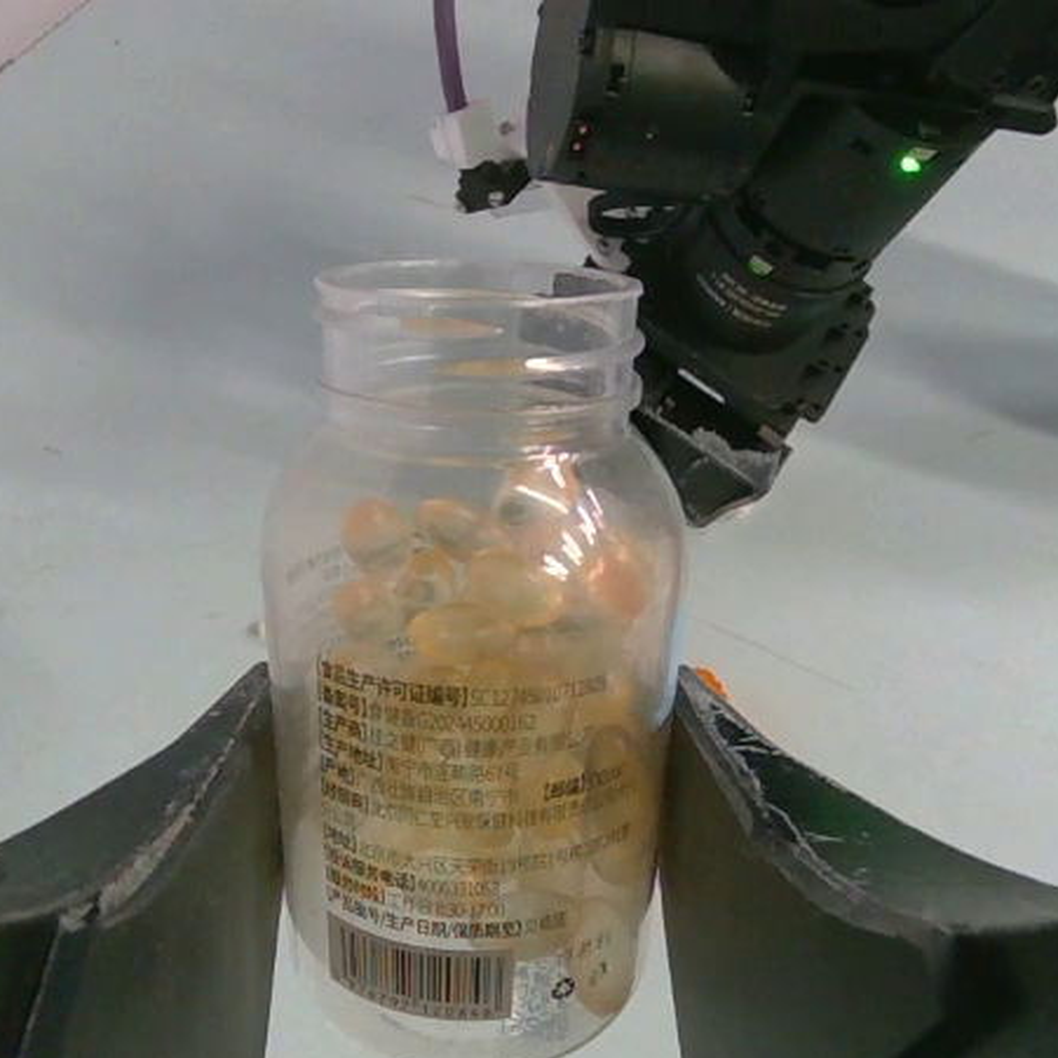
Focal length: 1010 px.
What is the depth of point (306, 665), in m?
0.109
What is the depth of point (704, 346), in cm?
34.0
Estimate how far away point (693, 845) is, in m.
0.115
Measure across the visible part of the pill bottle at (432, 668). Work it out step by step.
True size ≈ 4.6 cm
Endpoints: (270, 668), (674, 668)
Apparent size = 674 − 270 = 404 px
